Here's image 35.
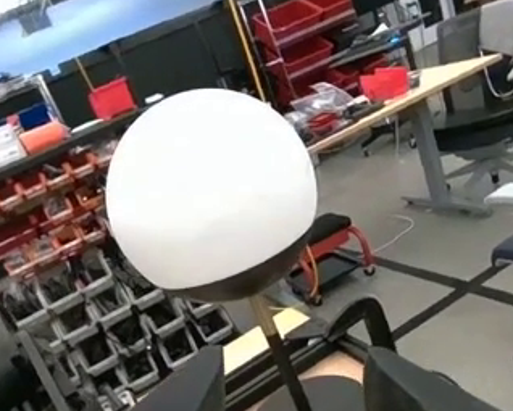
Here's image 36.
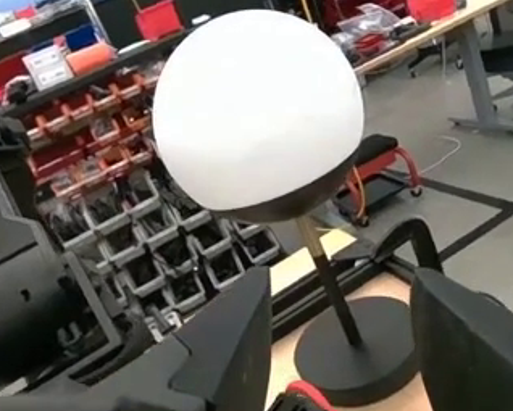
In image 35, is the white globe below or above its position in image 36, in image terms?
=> Below
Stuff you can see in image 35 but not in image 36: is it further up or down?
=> Up
